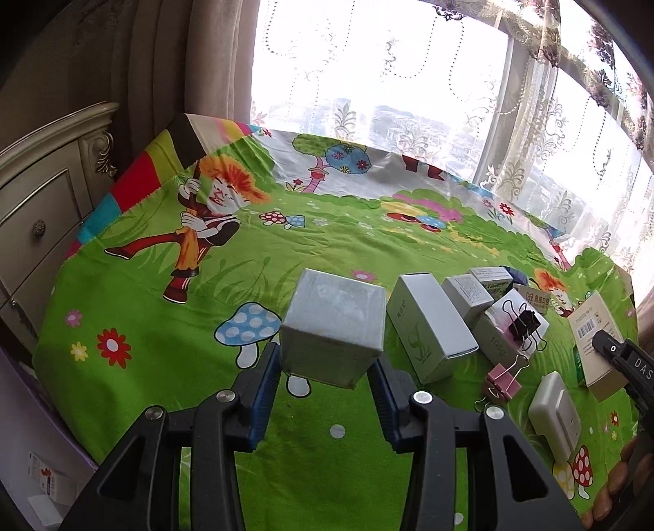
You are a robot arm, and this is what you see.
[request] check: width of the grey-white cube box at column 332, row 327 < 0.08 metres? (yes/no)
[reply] Yes.
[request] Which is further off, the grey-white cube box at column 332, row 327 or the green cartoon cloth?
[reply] The green cartoon cloth, by depth.
